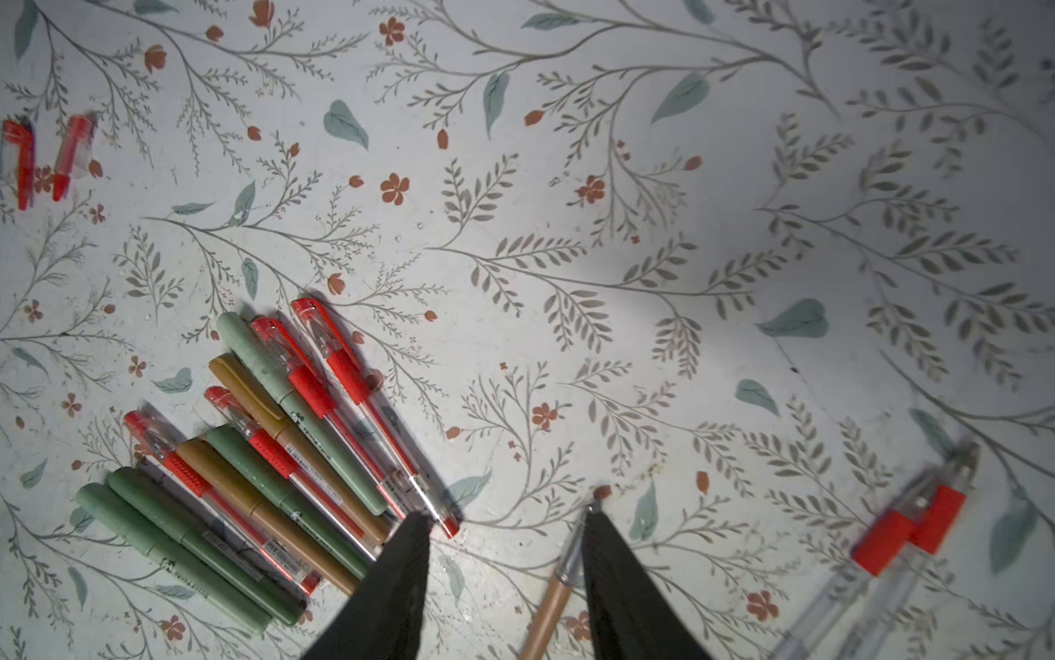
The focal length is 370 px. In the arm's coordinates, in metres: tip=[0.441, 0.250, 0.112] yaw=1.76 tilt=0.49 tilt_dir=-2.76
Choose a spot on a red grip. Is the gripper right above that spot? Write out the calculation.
Red grip: at (877, 551)
Where the gripper would land: (533, 430)
Gap right in the image ≈ 0.160 m
Gap up in the image ≈ -0.046 m
Image right, in the arm's axes = (cos(yaw), sin(yaw)) = (cos(1.76), sin(1.76)) = (-0.188, 0.982)
Image up, in the arm's axes = (-sin(yaw), cos(yaw)) = (-0.982, -0.188)
Move = gap right × image right + gap up × image up = 0.160 × (-0.188, 0.982) + (-0.046) × (-0.982, -0.188) = (0.015, 0.166) m
Goal = tip + move = (0.441, 0.250) + (0.015, 0.166) = (0.456, 0.416) m
Length of the move = √(0.015² + 0.166²) = 0.167 m
Lined up (within 0.02 m)? 0.167 ≥ 0.02, so no
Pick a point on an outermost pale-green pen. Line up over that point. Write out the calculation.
Outermost pale-green pen: at (239, 340)
Where the gripper would land: (533, 430)
Gap right in the image ≈ -0.164 m
Gap up in the image ≈ 0.044 m
Image right, in the arm's axes = (cos(yaw), sin(yaw)) = (cos(1.76), sin(1.76)) = (-0.188, 0.982)
Image up, in the arm's axes = (-sin(yaw), cos(yaw)) = (-0.982, -0.188)
Move = gap right × image right + gap up × image up = -0.164 × (-0.188, 0.982) + 0.044 × (-0.982, -0.188) = (-0.012, -0.169) m
Goal = tip + move = (0.441, 0.250) + (-0.012, -0.169) = (0.429, 0.081) m
Length of the move = √((-0.012)² + (-0.169)²) = 0.169 m
Lined up before moving (within 0.02 m)? 0.169 ≥ 0.02, so no
